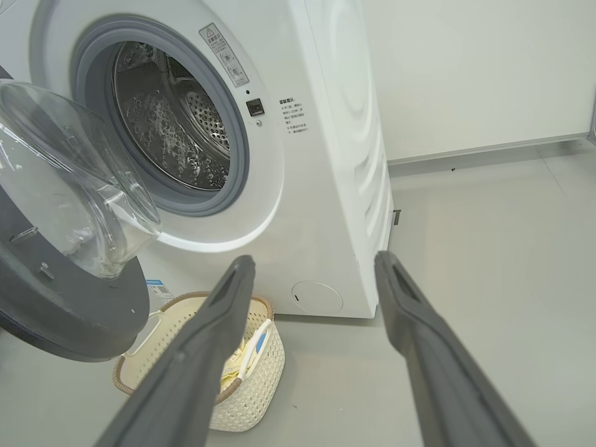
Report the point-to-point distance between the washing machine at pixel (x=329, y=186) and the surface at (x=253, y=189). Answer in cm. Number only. 14.4
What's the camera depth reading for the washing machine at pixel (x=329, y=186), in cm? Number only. 46.4
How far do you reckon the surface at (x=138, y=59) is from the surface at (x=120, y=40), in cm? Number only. 16.2
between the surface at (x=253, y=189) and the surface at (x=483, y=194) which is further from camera surface at (x=483, y=194)
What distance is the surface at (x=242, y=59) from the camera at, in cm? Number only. 40.9
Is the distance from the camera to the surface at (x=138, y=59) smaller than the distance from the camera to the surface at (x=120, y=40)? No.
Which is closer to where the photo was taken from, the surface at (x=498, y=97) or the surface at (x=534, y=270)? surface at (x=534, y=270)
